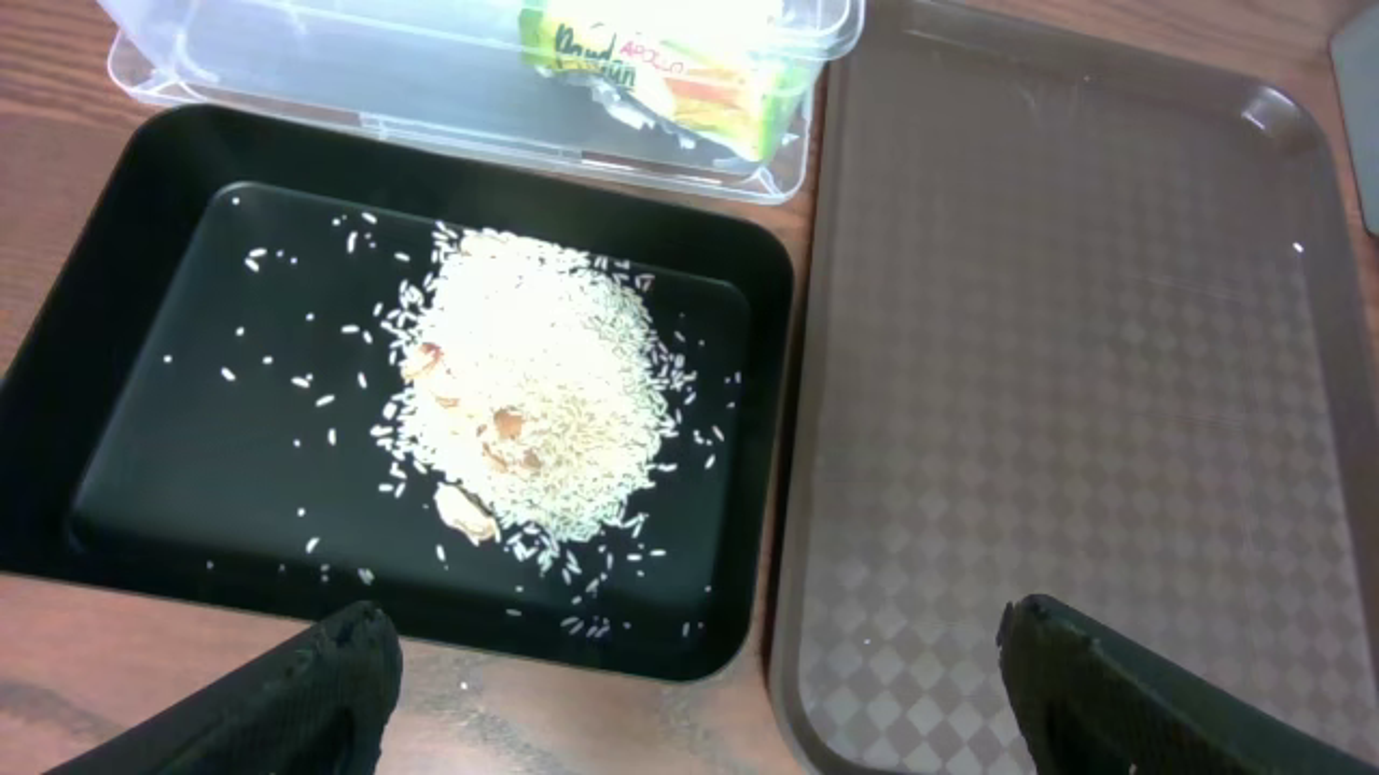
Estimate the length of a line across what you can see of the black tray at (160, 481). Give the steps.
Physical size ≈ 27.1 cm
Opposite edges: (35, 326), (771, 449)
Size in pixels = √((771 − 35)² + (449 − 326)²) = 746 px
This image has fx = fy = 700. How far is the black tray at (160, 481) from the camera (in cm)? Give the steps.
Depth = focal length × physical size / size in pixels = 700 × 27.1 / 746 = 25.4 cm
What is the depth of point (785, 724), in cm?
27.4
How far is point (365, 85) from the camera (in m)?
0.32
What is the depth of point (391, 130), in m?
0.33
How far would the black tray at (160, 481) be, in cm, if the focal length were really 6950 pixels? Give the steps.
Depth = focal length × physical size / size in pixels = 6950 × 27.1 / 746 = 252.5 cm
